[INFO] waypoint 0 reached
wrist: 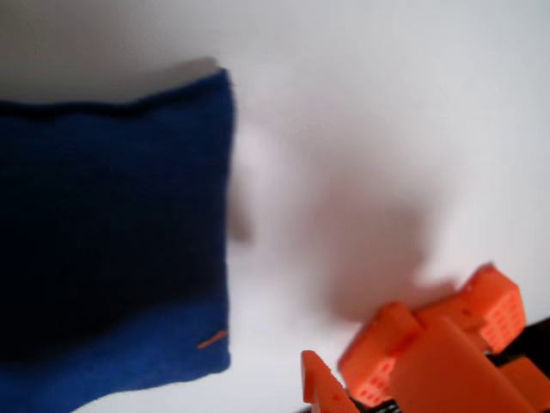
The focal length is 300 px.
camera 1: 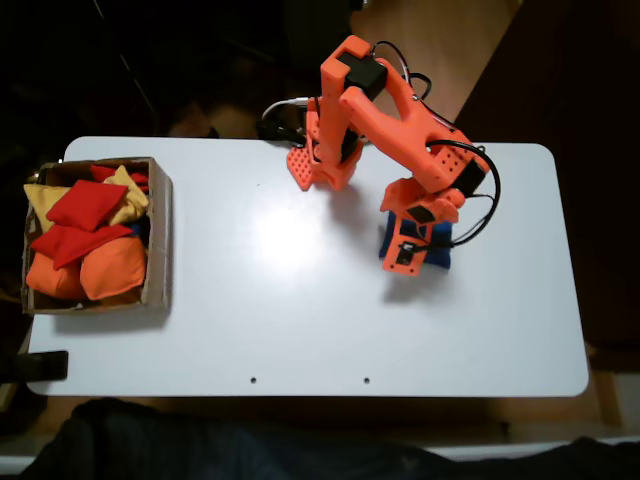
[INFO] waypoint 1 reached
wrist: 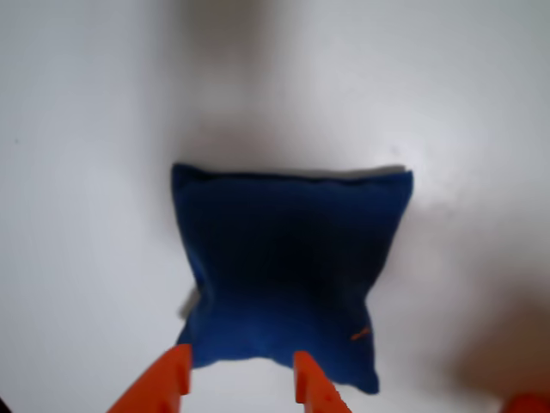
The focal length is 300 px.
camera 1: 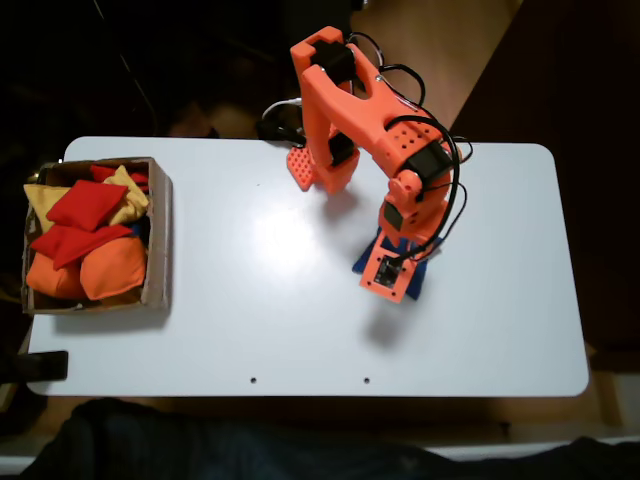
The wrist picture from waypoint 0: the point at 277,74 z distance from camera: 0.086 m
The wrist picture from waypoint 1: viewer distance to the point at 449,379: 0.162 m
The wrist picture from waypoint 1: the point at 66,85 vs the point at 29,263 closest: the point at 66,85
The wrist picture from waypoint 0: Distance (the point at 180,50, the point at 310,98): 0.039 m
